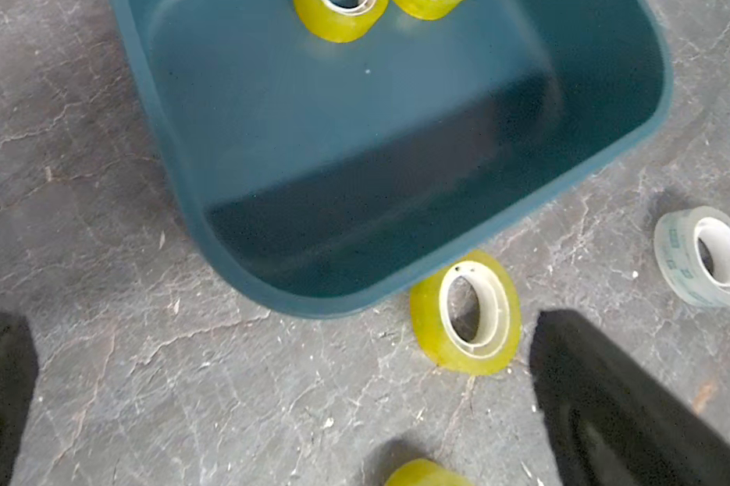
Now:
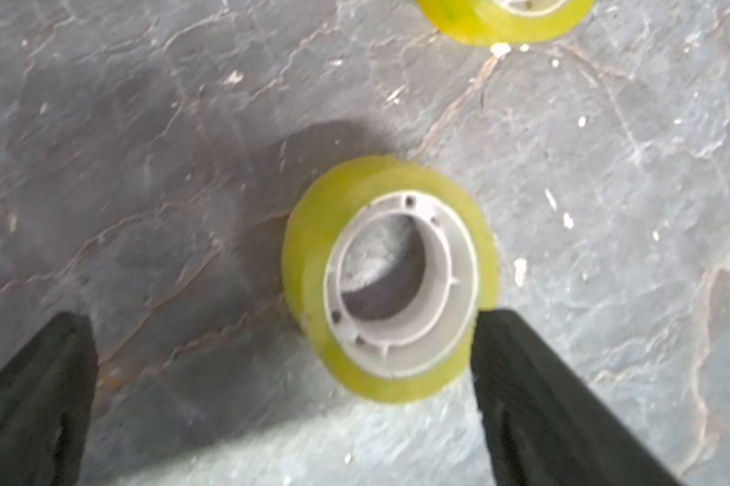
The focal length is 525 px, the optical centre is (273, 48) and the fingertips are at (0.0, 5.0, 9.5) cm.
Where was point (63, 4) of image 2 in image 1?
[234, 395]
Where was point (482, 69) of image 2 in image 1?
[467, 385]
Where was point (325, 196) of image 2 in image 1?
out of view
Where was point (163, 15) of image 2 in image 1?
[286, 390]
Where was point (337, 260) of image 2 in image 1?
out of view
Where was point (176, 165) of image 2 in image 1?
out of view
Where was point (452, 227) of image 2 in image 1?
out of view
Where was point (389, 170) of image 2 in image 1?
[427, 475]
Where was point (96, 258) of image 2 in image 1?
out of view
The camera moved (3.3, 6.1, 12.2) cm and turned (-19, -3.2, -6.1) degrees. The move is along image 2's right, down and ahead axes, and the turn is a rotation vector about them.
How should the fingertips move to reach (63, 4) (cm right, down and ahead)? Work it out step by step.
In image 1: (234, 395)
Lens distortion: small
Without the rotation = (234, 395) rotated by (19, 3.2, 6.1) degrees = (244, 179)
Parallax in x = 244 - 63 = 181 px
Pixels from centre = 244 - 273 = -29 px
Depth = (focal length × move right - pixels from centre × move ahead) / parallax = (525 × 3.3 - (-29) × 12.2) / 181 = (1732.5 - (-353.8)) / 181 = 2086.3 / 181 = 11.5 cm
Right of the camera = (x - centre x) × depth / focal length = (63 - 273) × 11.5 / 525 = -4.6 cm
Down from the camera = (y - centre y) × depth / focal length = (4 - 48) × 11.5 / 525 = -1.0 cm
Offset = (right, down, depth) - fingertips = (-4.6, -1.0, 11.5) - (0.0, 5.0, 9.5) = (-4.6, -6.0, 2.0) cm
Between the fingers? no
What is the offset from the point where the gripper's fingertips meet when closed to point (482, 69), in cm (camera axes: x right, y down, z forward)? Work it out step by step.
In image 1: (467, 385)
Lens distortion: small, but non-square pixels can throw off triangulation
Depth by eye ≈ 13.9 cm
Right of the camera = (x - centre x) × depth / focal length = (482 - 273) × 13.9 / 525 = 5.5 cm
Down from the camera = (y - centre y) × depth / focal length = (69 - 48) × 13.9 / 525 = 0.6 cm
Offset = (right, down, depth) - fingertips = (5.5, 0.6, 13.9) - (0.0, 5.0, 9.5) = (5.5, -4.4, 4.4) cm
Between the fingers? no
